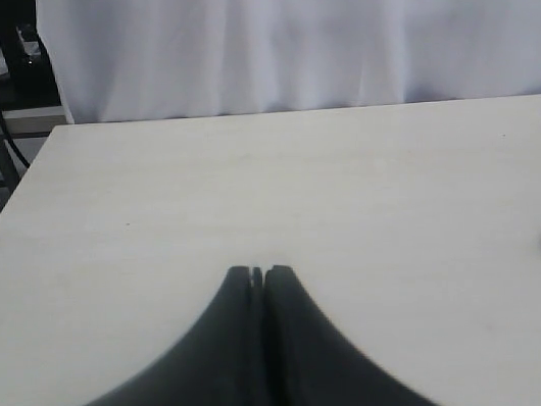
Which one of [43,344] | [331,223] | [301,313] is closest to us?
[301,313]

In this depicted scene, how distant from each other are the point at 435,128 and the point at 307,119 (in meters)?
0.16

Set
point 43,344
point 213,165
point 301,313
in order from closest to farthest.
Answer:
point 301,313
point 43,344
point 213,165

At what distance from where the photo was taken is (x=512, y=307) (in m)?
0.37

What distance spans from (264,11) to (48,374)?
46.1cm

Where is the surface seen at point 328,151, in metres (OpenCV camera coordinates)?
(0.067, -0.060, 0.584)

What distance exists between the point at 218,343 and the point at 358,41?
2.030 feet

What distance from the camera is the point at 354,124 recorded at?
64.1cm

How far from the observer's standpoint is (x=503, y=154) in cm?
56.1

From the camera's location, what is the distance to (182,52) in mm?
628

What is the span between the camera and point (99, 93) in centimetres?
65.4

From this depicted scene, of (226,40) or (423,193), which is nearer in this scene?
(423,193)

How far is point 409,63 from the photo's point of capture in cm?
67.4

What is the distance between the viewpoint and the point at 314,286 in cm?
39.7

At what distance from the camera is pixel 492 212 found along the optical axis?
1.543ft

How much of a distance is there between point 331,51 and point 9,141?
48.3 cm

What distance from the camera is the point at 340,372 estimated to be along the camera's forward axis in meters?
0.07

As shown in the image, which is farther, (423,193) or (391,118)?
(391,118)

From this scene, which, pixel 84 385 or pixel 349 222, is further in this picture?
pixel 349 222

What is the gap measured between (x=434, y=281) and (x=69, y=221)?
0.34m

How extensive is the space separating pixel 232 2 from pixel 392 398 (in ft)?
1.96

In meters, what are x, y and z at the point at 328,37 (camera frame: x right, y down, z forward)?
(0.073, -0.211, 0.637)

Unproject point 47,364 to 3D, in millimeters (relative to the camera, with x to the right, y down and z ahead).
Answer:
(-151, 110, 346)
